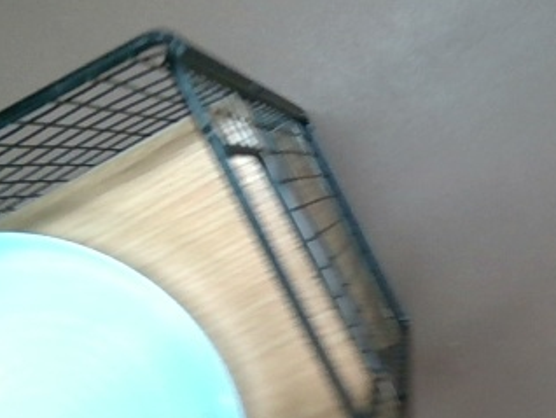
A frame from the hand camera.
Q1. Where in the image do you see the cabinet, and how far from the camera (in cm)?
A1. I can't see the cabinet here.

Q2. From the camera, how far is the spot at 275,107?
A2. Roughly 35.2 cm.

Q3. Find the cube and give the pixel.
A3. I can't tell, because I don't see any cube.

Q4. what's the real distance the spot at 373,264 to the spot at 352,403
A4. Roughly 23.7 cm.

Q5. I want to know how far the plate @ 21,413 is from the spot at 430,149.
A5. Roughly 27.2 cm.

